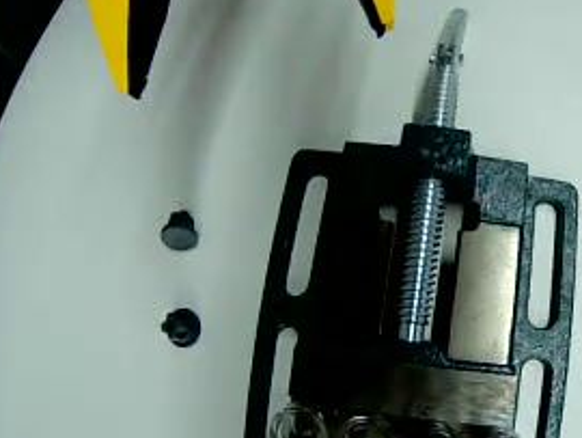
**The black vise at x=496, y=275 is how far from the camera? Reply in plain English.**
In camera coordinates, the black vise at x=496, y=275 has a depth of 0.162 m.

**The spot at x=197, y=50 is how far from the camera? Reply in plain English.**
In camera coordinates, the spot at x=197, y=50 has a depth of 0.275 m.

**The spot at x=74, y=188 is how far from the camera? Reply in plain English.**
In camera coordinates, the spot at x=74, y=188 has a depth of 0.271 m.

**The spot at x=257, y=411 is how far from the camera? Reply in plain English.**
In camera coordinates, the spot at x=257, y=411 has a depth of 0.196 m.

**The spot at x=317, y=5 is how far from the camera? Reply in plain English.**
In camera coordinates, the spot at x=317, y=5 has a depth of 0.260 m.

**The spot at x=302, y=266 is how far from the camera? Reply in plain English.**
In camera coordinates, the spot at x=302, y=266 has a depth of 0.210 m.

